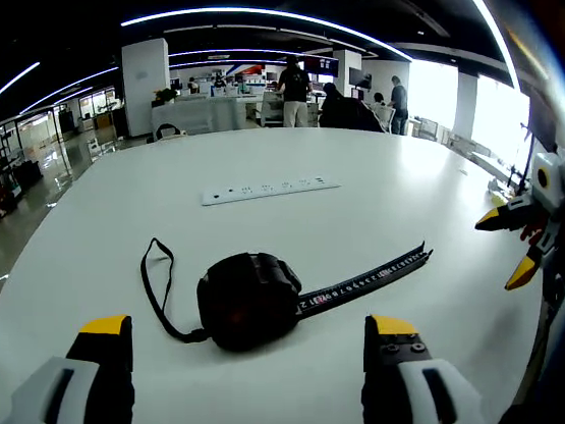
- Figure out whether the point at (433,180) or the point at (414,128) is nearer the camera.
(1) the point at (433,180) (2) the point at (414,128)
- (1)
- Give the depth of the point at (330,290) relative to the camera.
(1) 22.7 cm (2) 96.8 cm (3) 46.9 cm (4) 199.9 cm
- (1)
- How far away from the viewer does the point at (399,103) sit?
(1) 198.8 cm (2) 118.8 cm (3) 332.8 cm
- (3)
- I'd like the distance from the camera to the point at (314,359).
(1) 29.5 cm (2) 16.4 cm (3) 9.1 cm
- (2)
- which is nearer, the point at (80,264) or the point at (154,191)
(1) the point at (80,264) (2) the point at (154,191)
- (1)
- Taking depth into account, what's the distance between the point at (314,359) and the point at (399,103)?
(1) 449.2 cm (2) 671.9 cm
- (1)
- I need the actual distance from the point at (414,128) to the point at (154,191), not the on-screen one.
(1) 857.0 cm (2) 569.0 cm (3) 377.8 cm (4) 1290.8 cm
- (2)
